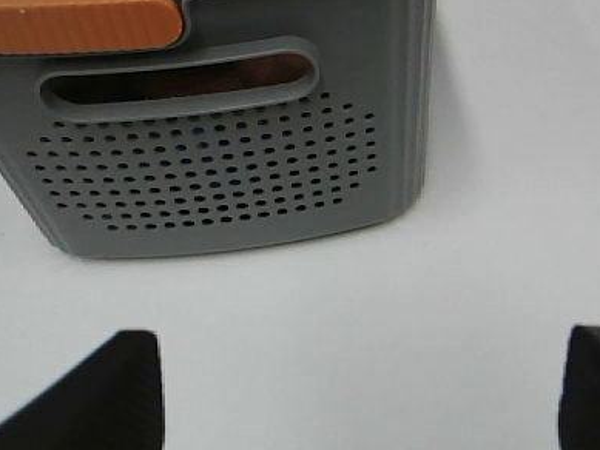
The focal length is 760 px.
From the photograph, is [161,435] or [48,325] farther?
[48,325]

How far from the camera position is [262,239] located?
44.0 centimetres

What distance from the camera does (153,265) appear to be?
0.455 meters

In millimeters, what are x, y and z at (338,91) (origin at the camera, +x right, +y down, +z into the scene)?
(18, -63, 357)

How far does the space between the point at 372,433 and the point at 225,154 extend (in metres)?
0.155

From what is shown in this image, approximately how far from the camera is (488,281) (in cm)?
42.1

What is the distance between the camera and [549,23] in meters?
0.550

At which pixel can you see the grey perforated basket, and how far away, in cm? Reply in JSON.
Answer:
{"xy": [224, 164], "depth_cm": 38.6}

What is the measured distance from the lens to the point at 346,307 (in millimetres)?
422

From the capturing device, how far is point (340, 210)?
42.9 cm

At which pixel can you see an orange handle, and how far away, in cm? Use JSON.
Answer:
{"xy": [17, 16], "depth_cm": 30.3}

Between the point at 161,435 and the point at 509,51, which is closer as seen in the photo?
the point at 161,435

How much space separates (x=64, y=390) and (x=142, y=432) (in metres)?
0.018

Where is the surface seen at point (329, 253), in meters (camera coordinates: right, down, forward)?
(0.017, 0.017, 0.446)

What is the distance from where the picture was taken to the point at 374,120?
0.377 meters

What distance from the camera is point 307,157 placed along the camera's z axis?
390mm

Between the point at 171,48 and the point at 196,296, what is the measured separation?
0.545 ft

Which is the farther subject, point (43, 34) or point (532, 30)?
point (532, 30)

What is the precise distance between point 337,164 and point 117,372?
301mm
